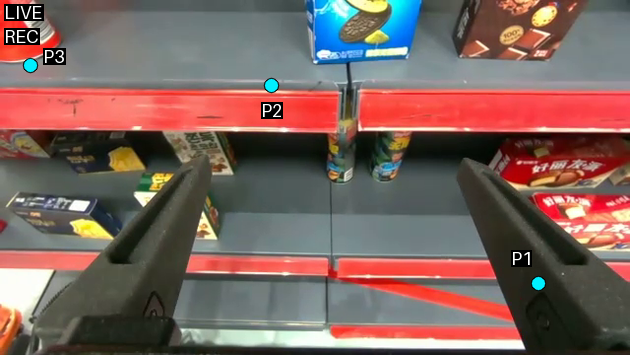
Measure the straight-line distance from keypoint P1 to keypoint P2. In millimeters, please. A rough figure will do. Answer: Just about 273 millimeters.
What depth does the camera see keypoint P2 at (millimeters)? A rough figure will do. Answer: The camera is 309 millimeters from keypoint P2.
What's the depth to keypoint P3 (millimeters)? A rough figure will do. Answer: 328 millimeters or so.
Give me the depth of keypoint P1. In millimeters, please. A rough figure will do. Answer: Roughly 83 millimeters from the viewpoint.
